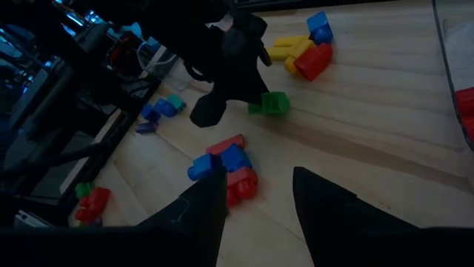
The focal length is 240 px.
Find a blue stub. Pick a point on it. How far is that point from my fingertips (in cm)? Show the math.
Where the fingertips would meet: at (262, 176), depth: about 10.9 cm
Blue stub: at (234, 158), depth: about 37.5 cm
Forward = object depth - fingertip depth = 37.5 - 10.9 = 26.6 cm
Right of the fingertips: about -1.8 cm
Down from the fingertips: about 1.7 cm
Total distance = sqrt(forward^2 + right^2 + down^2) = sqrt(26.6^2 + (-1.8)^2 + 1.7^2) = 26.7 cm
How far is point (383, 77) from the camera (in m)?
0.332
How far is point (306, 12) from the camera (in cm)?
49.4
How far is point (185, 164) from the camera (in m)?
0.485
